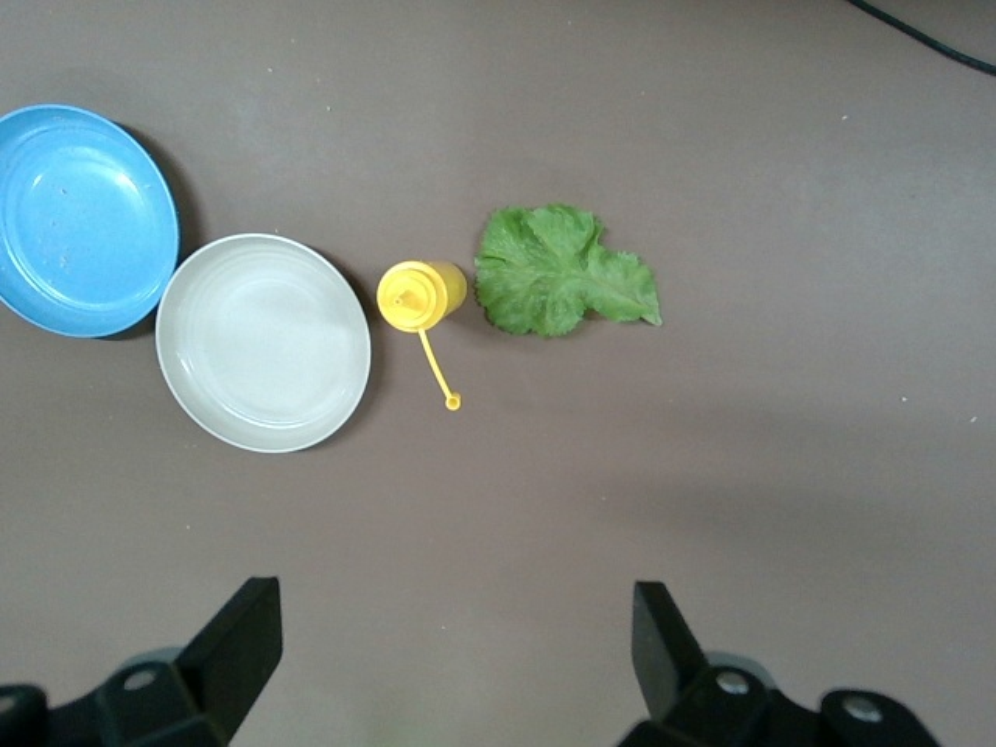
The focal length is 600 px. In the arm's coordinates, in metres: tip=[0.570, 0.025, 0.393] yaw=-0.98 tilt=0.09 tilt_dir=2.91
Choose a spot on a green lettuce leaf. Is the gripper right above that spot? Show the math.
Green lettuce leaf: pixel (545, 268)
Going straight down, the gripper lands at: (515, 364)
Error right in the image ≈ 0.026 m
Error up in the image ≈ 0.086 m
Image right, in the arm's axes = (cos(yaw), sin(yaw)) = (cos(-0.98), sin(-0.98)) = (0.557, -0.830)
Image up, in the arm's axes = (-sin(yaw), cos(yaw)) = (0.830, 0.557)
Move = error right × image right + error up × image up = 0.026 × (0.557, -0.830) + 0.086 × (0.830, 0.557) = (0.086, 0.026) m
Goal = tip + move = (0.570, 0.025) + (0.086, 0.026) = (0.656, 0.051) m
Length of the move = √(0.086² + 0.026²) = 0.090 m
Lined up (within 0.02 m)? 0.090 ≥ 0.02, so no
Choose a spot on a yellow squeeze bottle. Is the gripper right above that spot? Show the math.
Yellow squeeze bottle: pixel (416, 291)
Going straight down, the gripper lands at: (515, 364)
Error right in the image ≈ -0.057 m
Error up in the image ≈ 0.072 m
Image right, in the arm's axes = (cos(yaw), sin(yaw)) = (cos(-0.98), sin(-0.98)) = (0.557, -0.830)
Image up, in the arm's axes = (-sin(yaw), cos(yaw)) = (0.830, 0.557)
Move = error right × image right + error up × image up = -0.057 × (0.557, -0.830) + 0.072 × (0.830, 0.557) = (0.028, 0.087) m
Goal = tip + move = (0.570, 0.025) + (0.028, 0.087) = (0.598, 0.112) m
Length of the move = √(0.028² + 0.087²) = 0.091 m
Lined up (within 0.02 m)? 0.091 ≥ 0.02, so no
